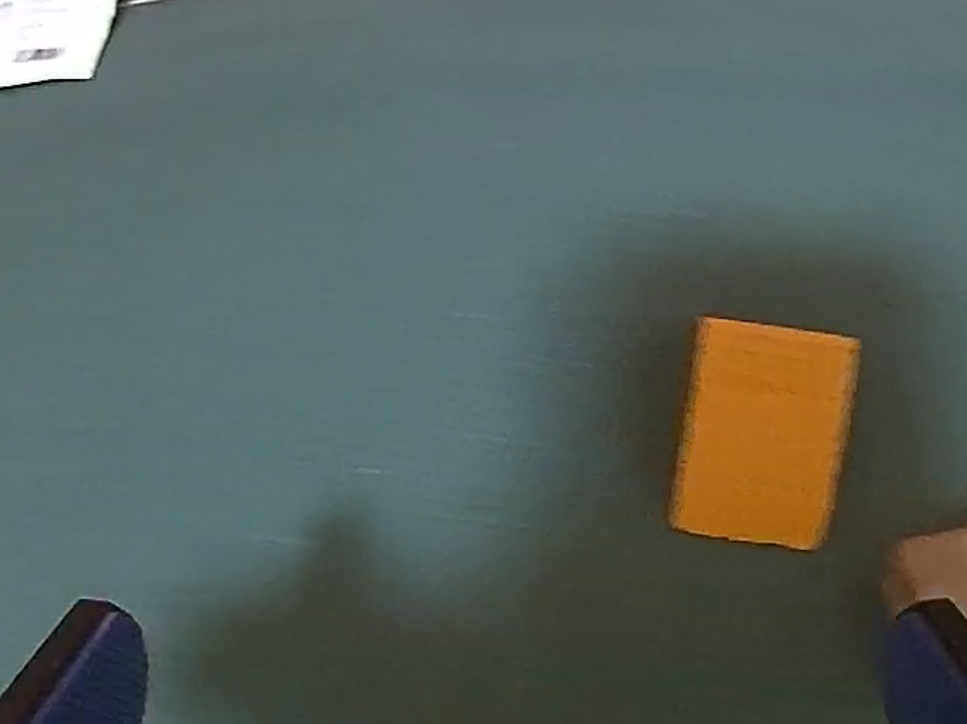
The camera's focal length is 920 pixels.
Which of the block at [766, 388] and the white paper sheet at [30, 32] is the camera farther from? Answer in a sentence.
That's the white paper sheet.
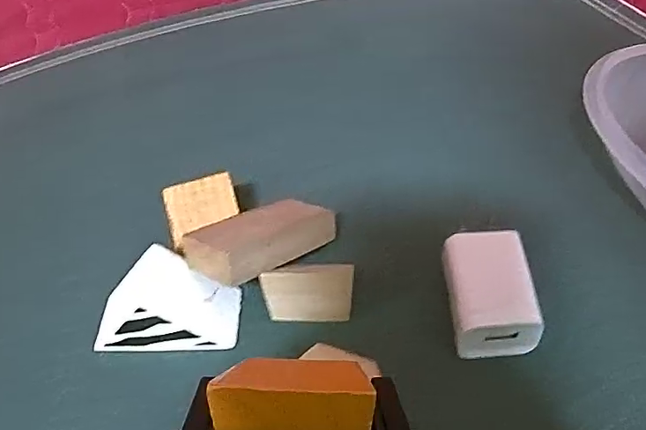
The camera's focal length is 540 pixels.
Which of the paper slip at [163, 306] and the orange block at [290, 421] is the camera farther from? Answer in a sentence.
That's the paper slip.
